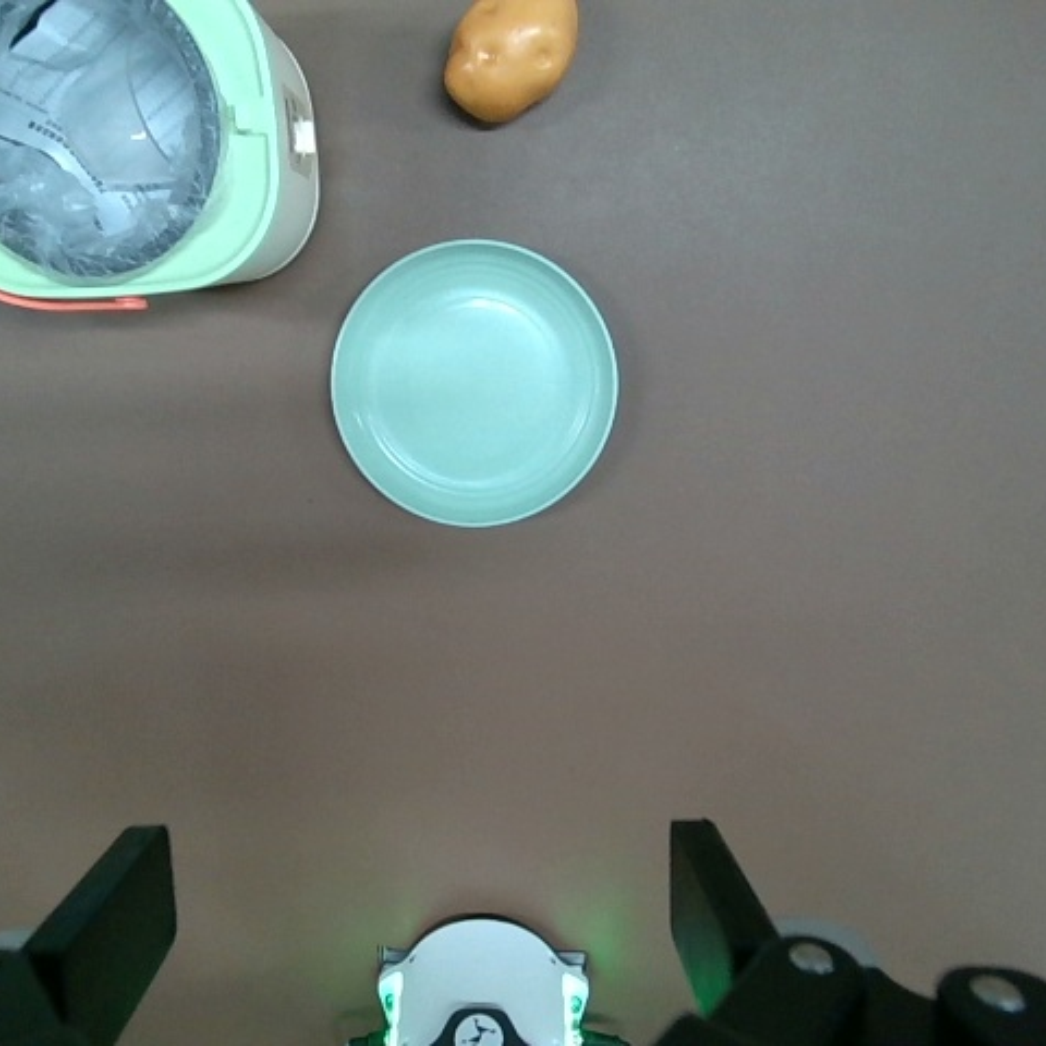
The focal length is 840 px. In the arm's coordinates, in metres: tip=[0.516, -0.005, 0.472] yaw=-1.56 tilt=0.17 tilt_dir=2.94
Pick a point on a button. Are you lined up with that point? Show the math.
Button: pixel (303, 136)
Where the gripper would land: (494, 408)
Offset right in the picture ≈ -0.103 m
Offset up in the picture ≈ 0.168 m
Picture right, in the arm's axes = (cos(yaw), sin(yaw)) = (cos(-1.56), sin(-1.56)) = (0.011, -1.000)
Picture up, in the arm's axes = (-sin(yaw), cos(yaw)) = (1.000, 0.011)
Move = offset right × picture right + offset up × picture up = -0.103 × (0.011, -1.000) + 0.168 × (1.000, 0.011) = (0.167, 0.105) m
New position = tip + move = (0.516, -0.005) + (0.167, 0.105) = (0.683, 0.100) m
Length of the move = √(0.167² + 0.105²) = 0.197 m
Lined up (within 0.02 m)? 0.197 ≥ 0.02, so no
